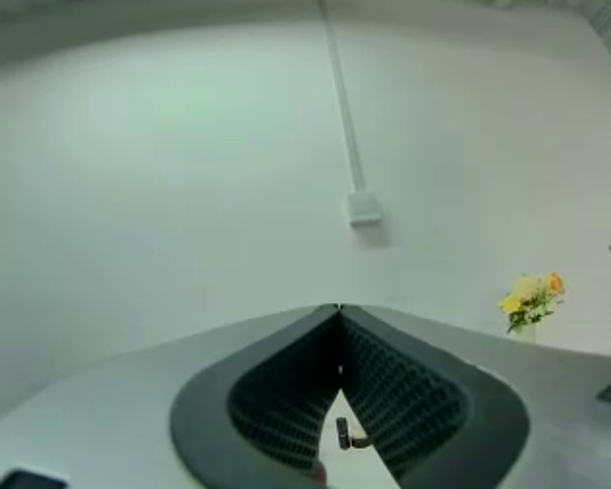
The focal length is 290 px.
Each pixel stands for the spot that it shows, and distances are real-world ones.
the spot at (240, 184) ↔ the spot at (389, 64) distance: 29.3 in
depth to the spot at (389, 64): 37.8 in
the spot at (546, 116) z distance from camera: 37.2 in
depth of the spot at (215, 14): 39.0 in
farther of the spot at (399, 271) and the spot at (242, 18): The spot at (242, 18)
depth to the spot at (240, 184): 34.3 in
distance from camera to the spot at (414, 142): 35.7 in
